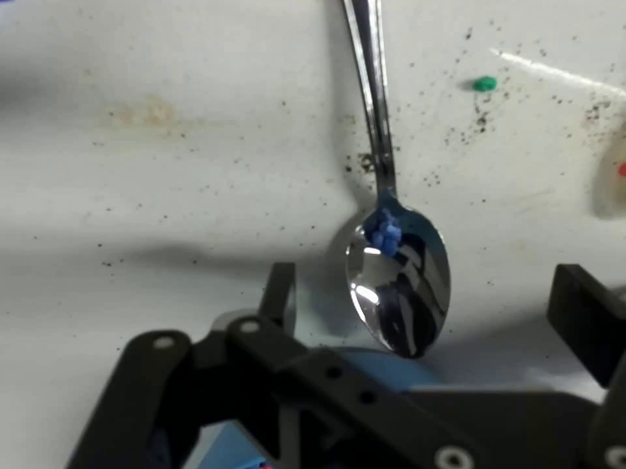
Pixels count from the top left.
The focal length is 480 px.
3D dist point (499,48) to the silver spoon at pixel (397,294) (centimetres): 9.5
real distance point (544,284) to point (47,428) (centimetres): 25.3
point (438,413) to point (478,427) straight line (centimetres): 0.7
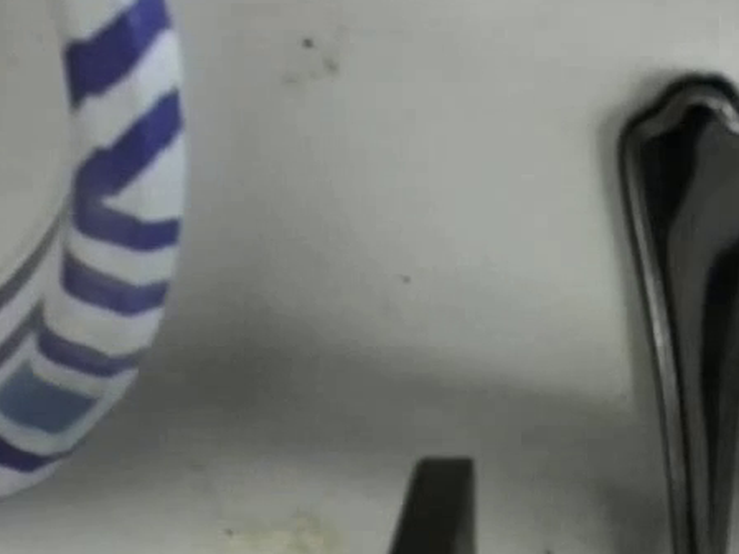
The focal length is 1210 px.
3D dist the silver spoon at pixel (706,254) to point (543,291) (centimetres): 2.5
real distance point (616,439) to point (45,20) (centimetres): 10.1
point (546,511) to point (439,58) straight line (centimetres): 7.6
